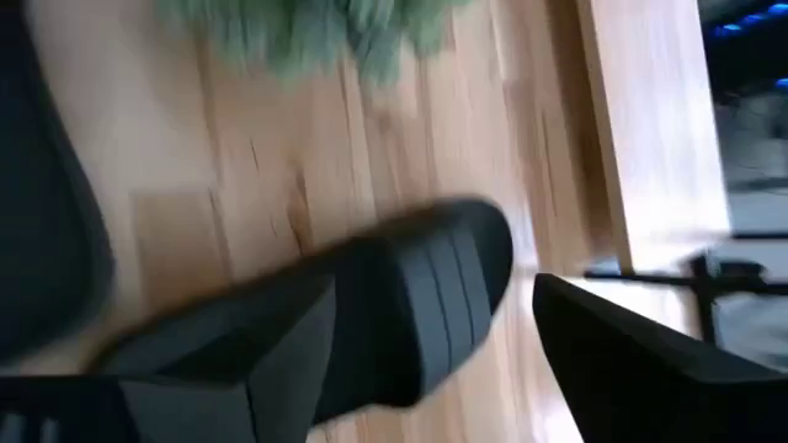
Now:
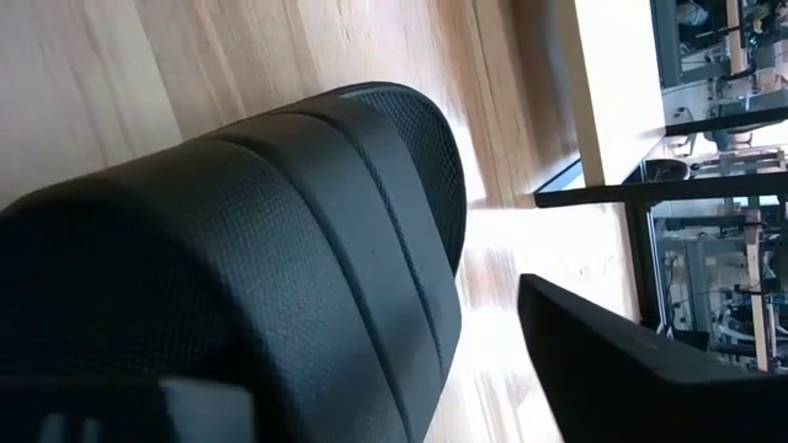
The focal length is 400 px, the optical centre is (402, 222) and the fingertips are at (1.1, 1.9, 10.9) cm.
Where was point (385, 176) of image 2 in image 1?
[457, 242]
